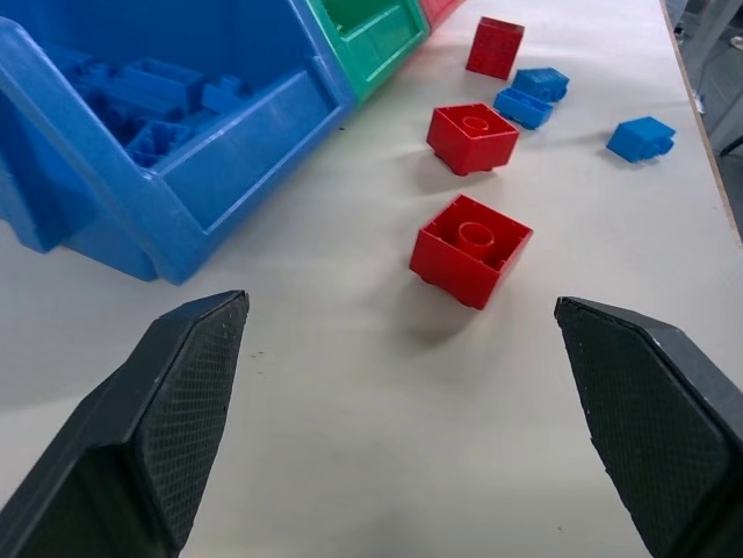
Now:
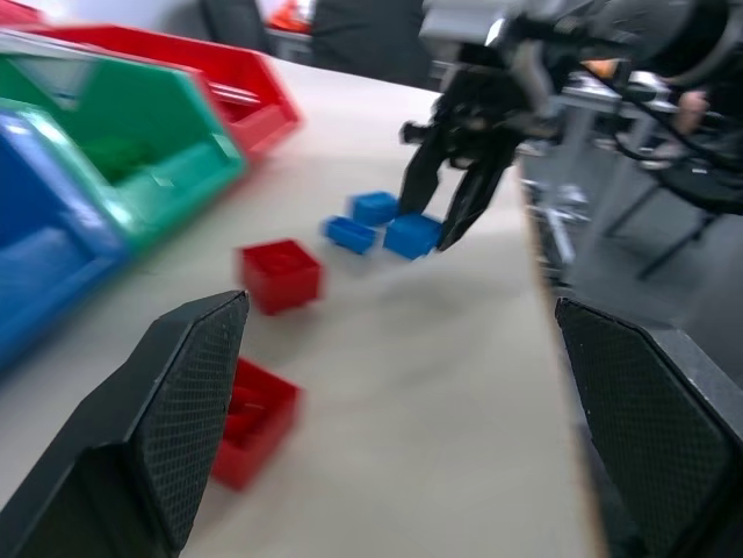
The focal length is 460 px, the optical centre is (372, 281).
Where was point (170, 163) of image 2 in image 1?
[370, 22]
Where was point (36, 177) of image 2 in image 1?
[293, 21]
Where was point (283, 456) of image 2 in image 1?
[504, 289]
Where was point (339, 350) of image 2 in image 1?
[532, 212]
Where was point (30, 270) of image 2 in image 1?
[298, 106]
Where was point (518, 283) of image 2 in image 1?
[693, 170]
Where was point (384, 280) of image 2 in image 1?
[560, 156]
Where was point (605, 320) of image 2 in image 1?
on the gripper
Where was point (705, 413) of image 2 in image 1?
on the gripper
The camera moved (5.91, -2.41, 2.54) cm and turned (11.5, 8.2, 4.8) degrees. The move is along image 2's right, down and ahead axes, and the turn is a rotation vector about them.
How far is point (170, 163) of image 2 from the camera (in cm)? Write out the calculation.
Same point in image 1: (370, 22)
Lens distortion: small
With the camera's turn undone = (370, 22) rotated by (-11.5, -8.2, -4.8) degrees = (290, 134)
Shift in x = 290 - 170 = 120 px
Pixels from centre = 290 - 372 = -82 px
Depth = (focal length · move right - pixels from centre · move ahead) / shift = (460 · 5.91 - (-82) · 2.54) / 120 = (2718.6 - (-208.28)) / 120 = 2926.88 / 120 = 24.4 cm
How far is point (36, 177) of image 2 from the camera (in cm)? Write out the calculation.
Same point in image 1: (293, 21)
Lens distortion: small
With the camera's turn undone = (293, 21) rotated by (-11.5, -8.2, -4.8) degrees = (216, 134)
Shift in x = 216 - 36 = 180 px
Pixels from centre = 216 - 372 = -156 px
Depth = (focal length · move right - pixels from centre · move ahead) / shift = (460 · 5.91 - (-156) · 2.54) / 180 = (2718.6 - (-396.24)) / 180 = 3114.84 / 180 = 17.3 cm
